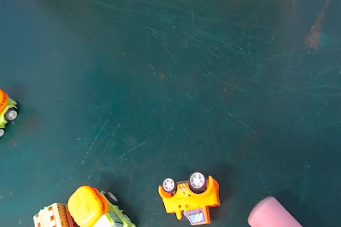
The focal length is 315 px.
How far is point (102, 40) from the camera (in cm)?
34.5
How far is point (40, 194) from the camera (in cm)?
31.0
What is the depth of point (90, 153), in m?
0.31
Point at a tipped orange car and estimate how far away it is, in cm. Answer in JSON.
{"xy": [189, 197], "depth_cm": 23.3}
